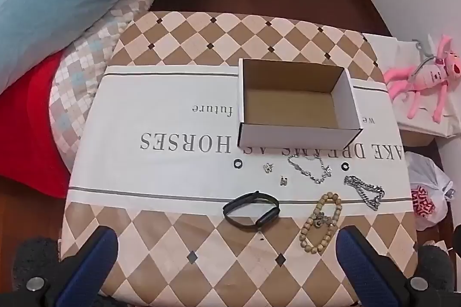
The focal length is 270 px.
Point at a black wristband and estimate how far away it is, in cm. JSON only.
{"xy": [253, 196], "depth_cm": 36.3}
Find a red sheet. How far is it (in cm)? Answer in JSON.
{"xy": [9, 140], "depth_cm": 43.2}
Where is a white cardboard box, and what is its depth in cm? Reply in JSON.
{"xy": [289, 103], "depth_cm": 44.1}
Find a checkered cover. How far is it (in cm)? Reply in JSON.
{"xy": [83, 63], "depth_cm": 44.5}
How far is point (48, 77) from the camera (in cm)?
39.7
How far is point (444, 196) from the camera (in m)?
0.64
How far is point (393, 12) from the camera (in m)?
1.03
